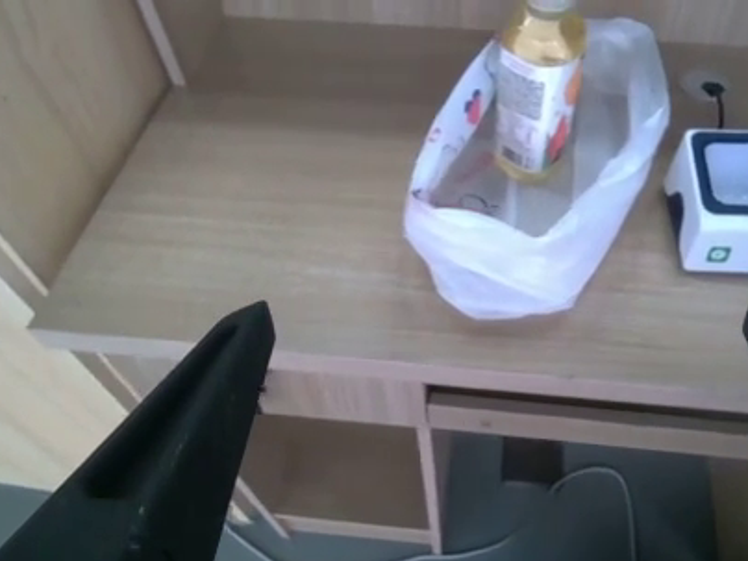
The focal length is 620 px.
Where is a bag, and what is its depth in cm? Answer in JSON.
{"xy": [513, 239], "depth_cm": 43.3}
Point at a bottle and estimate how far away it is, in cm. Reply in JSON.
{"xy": [543, 39], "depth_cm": 48.2}
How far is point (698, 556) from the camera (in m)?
1.100
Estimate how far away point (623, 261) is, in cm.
54.1
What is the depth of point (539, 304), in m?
0.480
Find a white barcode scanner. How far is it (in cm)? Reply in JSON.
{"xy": [739, 211], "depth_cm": 49.5}
